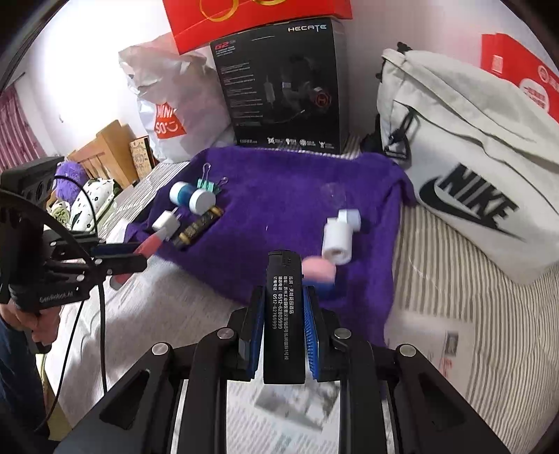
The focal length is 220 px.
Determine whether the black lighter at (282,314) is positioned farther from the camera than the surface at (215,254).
nope
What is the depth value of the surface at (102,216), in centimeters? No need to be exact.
approx. 85 centimeters
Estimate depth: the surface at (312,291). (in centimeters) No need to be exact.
approx. 11 centimeters
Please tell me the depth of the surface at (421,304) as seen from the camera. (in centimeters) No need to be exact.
approx. 17 centimeters
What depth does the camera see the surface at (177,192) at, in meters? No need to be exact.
approx. 0.28 meters
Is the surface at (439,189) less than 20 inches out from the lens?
yep
